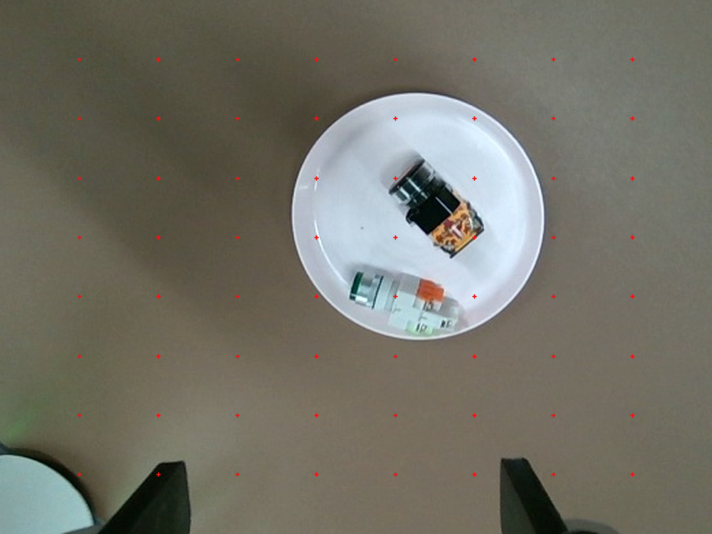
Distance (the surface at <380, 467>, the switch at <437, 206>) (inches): 10
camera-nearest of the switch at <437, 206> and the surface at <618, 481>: switch at <437, 206>
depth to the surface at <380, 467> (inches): 19
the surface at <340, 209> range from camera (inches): 16
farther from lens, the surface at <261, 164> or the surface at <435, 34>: surface at <261, 164>
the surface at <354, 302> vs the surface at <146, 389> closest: surface at <354, 302>
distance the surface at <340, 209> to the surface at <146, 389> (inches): 10
